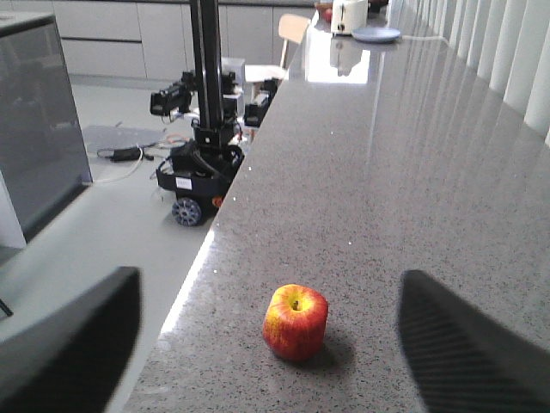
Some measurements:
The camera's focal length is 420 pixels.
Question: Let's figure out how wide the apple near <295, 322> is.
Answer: 6.2 cm

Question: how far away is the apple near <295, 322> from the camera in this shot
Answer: 42.1 cm

